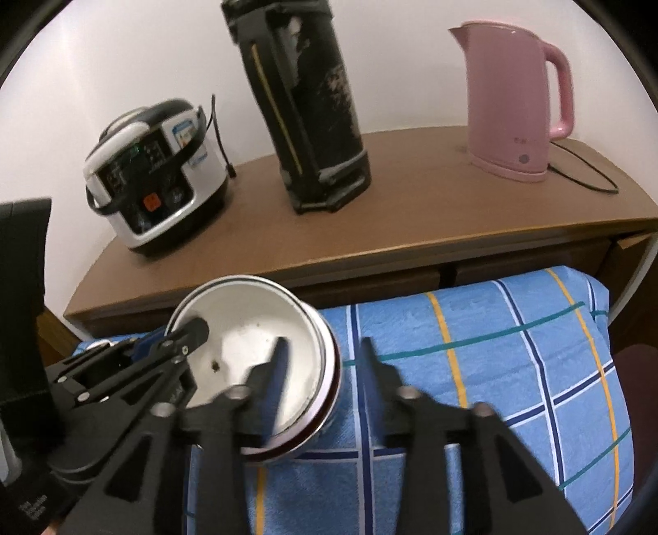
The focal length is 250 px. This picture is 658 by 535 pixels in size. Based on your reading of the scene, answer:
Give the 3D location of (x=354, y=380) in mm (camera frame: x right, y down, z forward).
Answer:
(27, 81, 192)

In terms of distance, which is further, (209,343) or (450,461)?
(209,343)

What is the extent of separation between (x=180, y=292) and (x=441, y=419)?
28.5 centimetres

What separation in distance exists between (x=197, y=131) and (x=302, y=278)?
0.254 m

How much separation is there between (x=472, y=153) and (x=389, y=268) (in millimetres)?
252

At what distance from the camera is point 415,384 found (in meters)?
0.175

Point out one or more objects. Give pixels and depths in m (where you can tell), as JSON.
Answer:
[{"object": "blue checked cloth", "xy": [494, 371], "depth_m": 0.160}, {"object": "dark red band", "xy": [332, 392]}]

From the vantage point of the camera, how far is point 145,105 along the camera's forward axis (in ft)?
1.265

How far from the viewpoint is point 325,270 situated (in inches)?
9.27

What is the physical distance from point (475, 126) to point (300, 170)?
0.268m

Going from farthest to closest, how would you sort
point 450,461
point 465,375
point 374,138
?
point 374,138, point 465,375, point 450,461

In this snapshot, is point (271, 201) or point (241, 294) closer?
point (241, 294)

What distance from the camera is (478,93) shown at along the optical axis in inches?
8.59

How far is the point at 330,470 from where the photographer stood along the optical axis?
0.478 ft

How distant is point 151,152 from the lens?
231mm

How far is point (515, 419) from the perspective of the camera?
0.128 meters

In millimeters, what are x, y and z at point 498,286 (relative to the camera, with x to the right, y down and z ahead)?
(180, 5, 211)

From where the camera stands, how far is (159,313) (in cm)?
30.0
